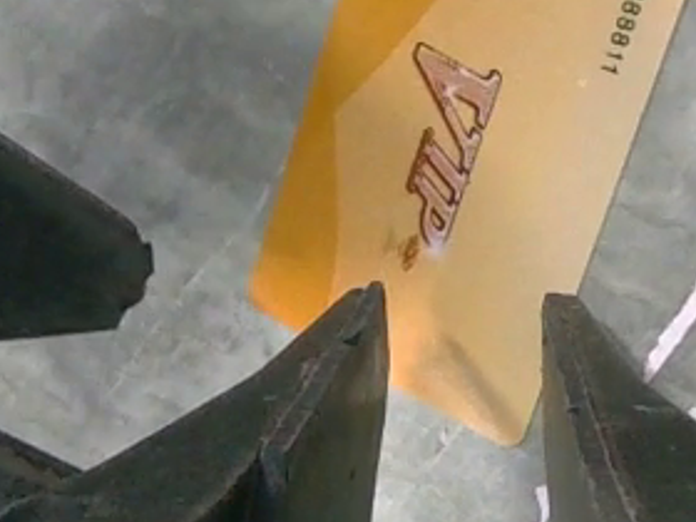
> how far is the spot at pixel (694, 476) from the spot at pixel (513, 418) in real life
7.6 cm.
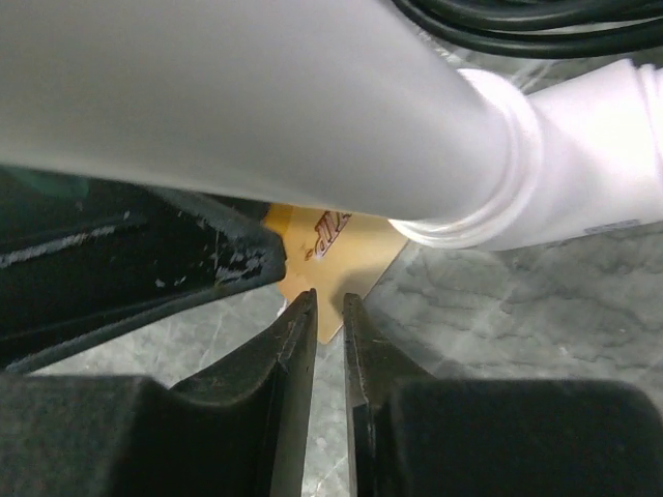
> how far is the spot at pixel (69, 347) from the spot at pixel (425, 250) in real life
9.7 cm.
